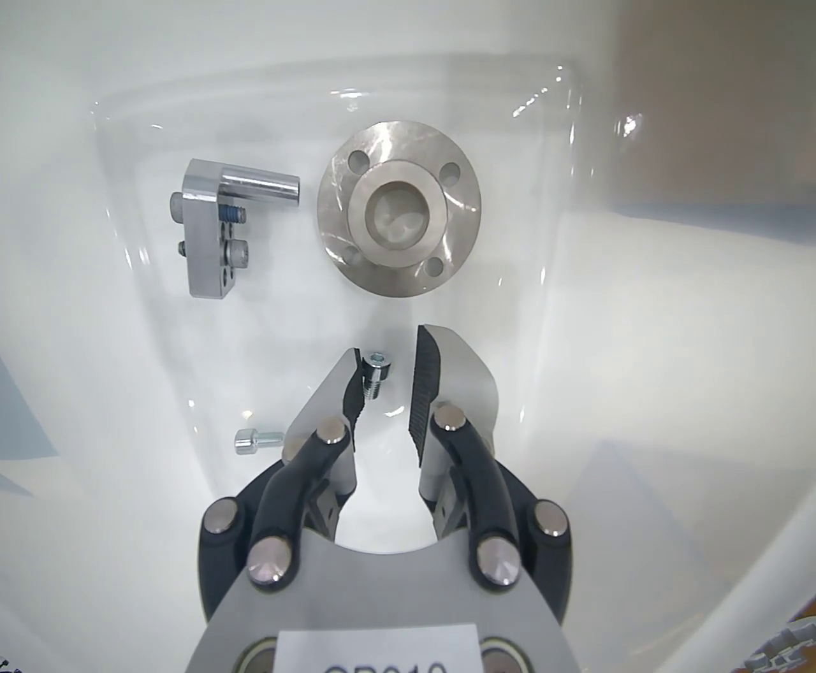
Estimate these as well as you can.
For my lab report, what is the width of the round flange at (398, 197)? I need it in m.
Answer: 0.06 m
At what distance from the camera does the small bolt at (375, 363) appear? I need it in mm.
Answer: 128 mm
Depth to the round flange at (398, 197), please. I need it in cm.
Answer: 11 cm
